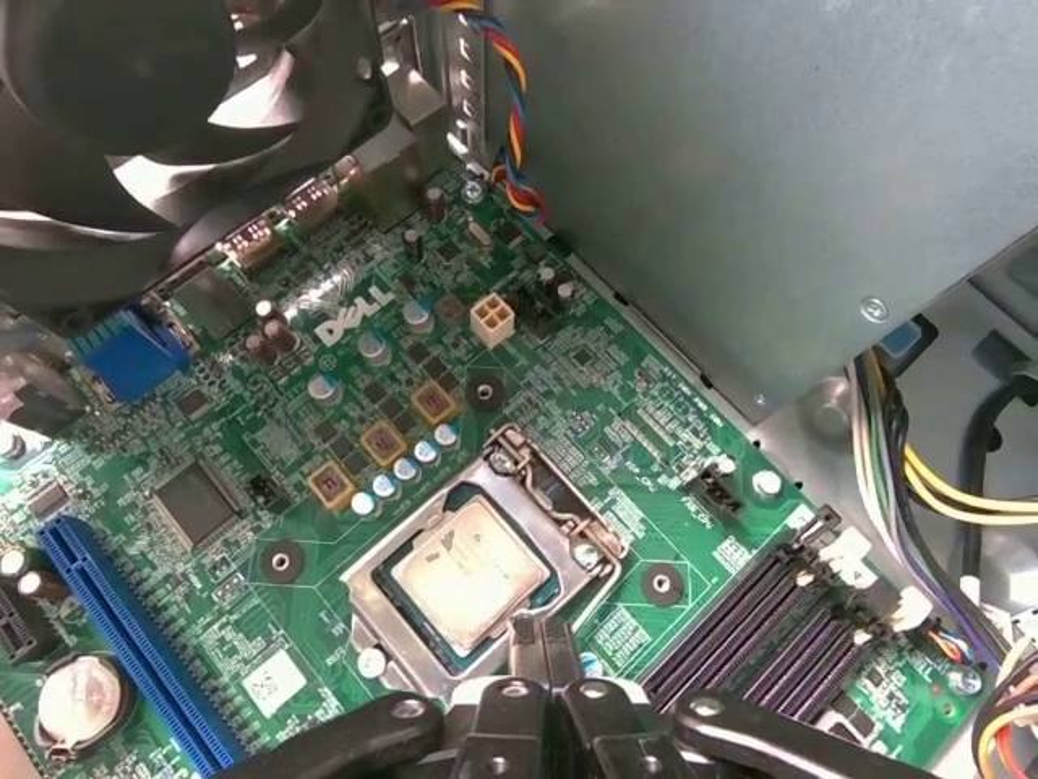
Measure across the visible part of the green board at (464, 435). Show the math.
Real span ≈ 16.0 cm
Edge pixels: (205, 686), (607, 298)
Apparent span = √((607 - 205)² + (686 - 298)²) = 559 px
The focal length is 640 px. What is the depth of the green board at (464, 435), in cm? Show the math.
Distance from the camera = focal length × real span / apparent span = 640 × 16.0 / 559 = 18.3 cm
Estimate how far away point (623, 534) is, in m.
0.184
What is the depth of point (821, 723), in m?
0.166
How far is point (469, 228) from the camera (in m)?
0.211
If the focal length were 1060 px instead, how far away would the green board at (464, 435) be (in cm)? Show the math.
Distance from the camera = focal length × real span / apparent span = 1060 × 16.0 / 559 = 30.3 cm
